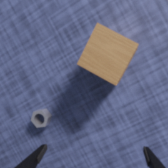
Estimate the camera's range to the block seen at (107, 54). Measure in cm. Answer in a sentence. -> Measured from the camera, the block seen at (107, 54) is 11.4 cm away.
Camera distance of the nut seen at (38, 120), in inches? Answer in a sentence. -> The estimated depth of the nut seen at (38, 120) from the camera is 6.7 in.
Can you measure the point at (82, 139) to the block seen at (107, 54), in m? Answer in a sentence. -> The vector from the point at (82, 139) to the block seen at (107, 54) has a length of 0.092 m.
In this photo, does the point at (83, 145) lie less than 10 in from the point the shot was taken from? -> yep
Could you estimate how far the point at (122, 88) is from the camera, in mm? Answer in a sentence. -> In camera coordinates, the point at (122, 88) has a depth of 145 mm.
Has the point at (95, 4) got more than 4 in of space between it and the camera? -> yep
